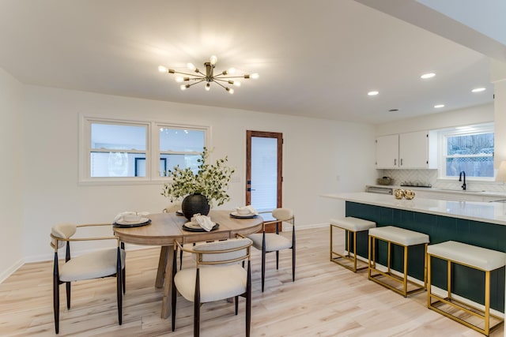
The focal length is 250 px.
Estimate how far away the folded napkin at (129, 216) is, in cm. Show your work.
Edge pixels: (113, 219), (148, 218)
Physical size ≈ 33.9 cm
Apparent size = √((148 - 113)² + (219 - 218)²) = 35 px
Distance = focal length × physical size / apparent size = 250 × 33.9 / 35 = 242.1 cm
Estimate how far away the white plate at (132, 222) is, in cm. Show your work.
Edge pixels: (114, 223), (149, 219)
Physical size ≈ 34.1 cm
Apparent size = √((149 - 114)² + (223 - 219)²) = 35 px
Distance = focal length × physical size / apparent size = 250 × 34.1 / 35 = 243.6 cm
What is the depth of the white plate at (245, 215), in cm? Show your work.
Edge pixels: (229, 214), (257, 216)
Physical size ≈ 30.8 cm
Apparent size = √((257 - 229)² + (216 - 214)²) = 28 px
Distance = focal length × physical size / apparent size = 250 × 30.8 / 28 = 275.0 cm
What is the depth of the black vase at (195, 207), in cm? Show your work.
Edge pixels: (181, 206), (210, 206)
Physical size ≈ 29.4 cm
Apparent size = 210 - 181 = 29 px
Distance = focal length × physical size / apparent size = 250 × 29.4 / 29 = 253.4 cm
